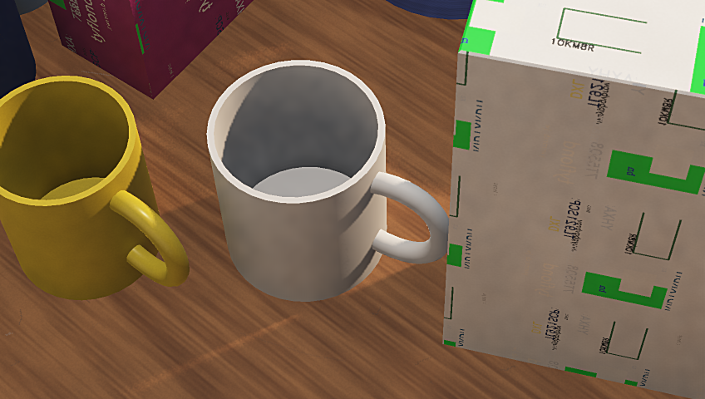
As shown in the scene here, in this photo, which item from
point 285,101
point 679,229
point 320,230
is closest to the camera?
point 679,229

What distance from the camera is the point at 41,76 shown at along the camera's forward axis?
720 mm

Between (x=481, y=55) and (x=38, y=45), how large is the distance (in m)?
0.350

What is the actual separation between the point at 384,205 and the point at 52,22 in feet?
0.758

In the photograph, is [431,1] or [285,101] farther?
[431,1]

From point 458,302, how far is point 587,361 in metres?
0.065

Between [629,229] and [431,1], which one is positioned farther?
[431,1]

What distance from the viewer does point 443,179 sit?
677 mm

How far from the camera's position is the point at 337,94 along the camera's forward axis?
0.623m

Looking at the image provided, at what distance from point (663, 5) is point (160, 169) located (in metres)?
0.303

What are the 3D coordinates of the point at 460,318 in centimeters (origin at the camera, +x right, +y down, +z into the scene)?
(4.7, 5.2, 60.2)

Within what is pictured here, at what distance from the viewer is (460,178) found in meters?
0.514

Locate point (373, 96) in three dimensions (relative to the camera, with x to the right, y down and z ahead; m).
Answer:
(0.009, -0.045, 0.602)

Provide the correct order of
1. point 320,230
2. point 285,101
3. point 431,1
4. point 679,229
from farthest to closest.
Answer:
point 431,1 → point 285,101 → point 320,230 → point 679,229

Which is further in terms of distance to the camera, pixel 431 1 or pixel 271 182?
pixel 431 1

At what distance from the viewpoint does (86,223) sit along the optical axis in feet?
1.949

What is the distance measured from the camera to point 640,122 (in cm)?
46.0

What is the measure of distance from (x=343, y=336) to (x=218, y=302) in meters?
0.061

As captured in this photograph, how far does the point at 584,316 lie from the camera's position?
572 mm

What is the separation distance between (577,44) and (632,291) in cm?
13.2

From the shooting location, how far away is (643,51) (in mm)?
453

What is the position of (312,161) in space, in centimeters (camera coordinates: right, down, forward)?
(-2.0, -1.9, 67.4)

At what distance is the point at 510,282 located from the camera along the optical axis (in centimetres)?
56.6
